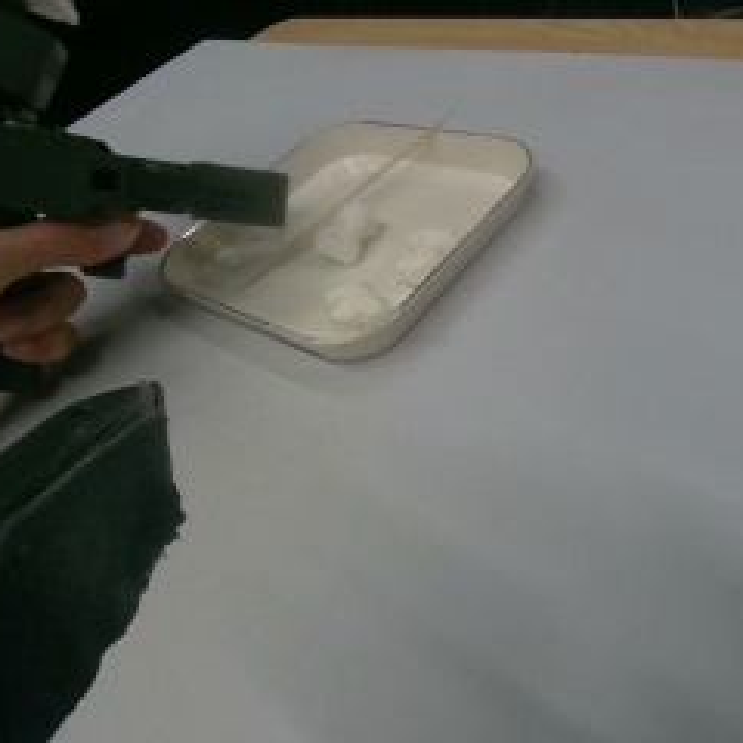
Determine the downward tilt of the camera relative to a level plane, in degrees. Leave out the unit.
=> 43
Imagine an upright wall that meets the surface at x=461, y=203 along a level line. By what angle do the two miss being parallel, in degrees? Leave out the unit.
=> 89
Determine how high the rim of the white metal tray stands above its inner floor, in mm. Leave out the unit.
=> 16
